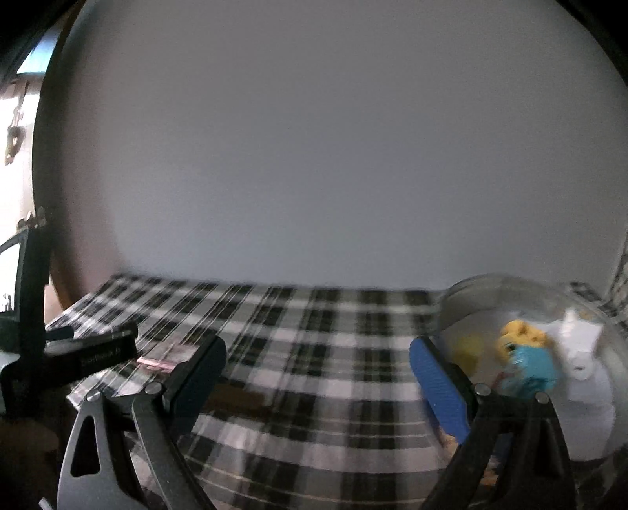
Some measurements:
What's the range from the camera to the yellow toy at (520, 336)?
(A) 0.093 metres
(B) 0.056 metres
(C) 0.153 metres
C
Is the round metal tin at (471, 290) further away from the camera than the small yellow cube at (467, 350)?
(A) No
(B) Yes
B
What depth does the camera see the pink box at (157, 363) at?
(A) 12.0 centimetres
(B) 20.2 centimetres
B
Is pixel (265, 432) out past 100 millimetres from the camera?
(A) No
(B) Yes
B
